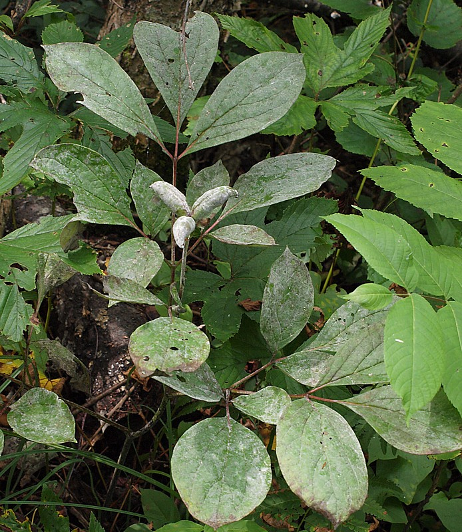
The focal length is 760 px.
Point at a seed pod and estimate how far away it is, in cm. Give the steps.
Location: (212, 201)
Endpoints: (191, 215), (233, 188)
Size in the image = √((233 − 191)² + (215 − 188)²) = 50 px
Physical size ≈ 3.4 cm
Distance = focal length × physical size / size in the image = 760 × 3.4 / 50 = 51.7 cm
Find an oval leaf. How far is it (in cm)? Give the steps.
Location: (321, 460)
Endpoints: (293, 401), (348, 516)
Size in the image = √((348 − 293)² + (516 − 401)²) = 127 px
Physical size ≈ 8.1 cm
Distance = focal length × physical size / size in the image = 760 × 8.1 / 127 = 48.5 cm
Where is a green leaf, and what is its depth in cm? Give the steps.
Location: (414, 351)
Endpoints: (411, 294), (417, 409)
Size in the image = √((417 − 411)² + (409 − 294)²) = 115 px
Physical size ≈ 7.2 cm
Distance = focal length × physical size / size in the image = 760 × 7.2 / 115 = 47.6 cm
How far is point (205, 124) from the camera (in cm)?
57.2
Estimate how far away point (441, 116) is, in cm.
71.0
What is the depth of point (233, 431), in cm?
52.3
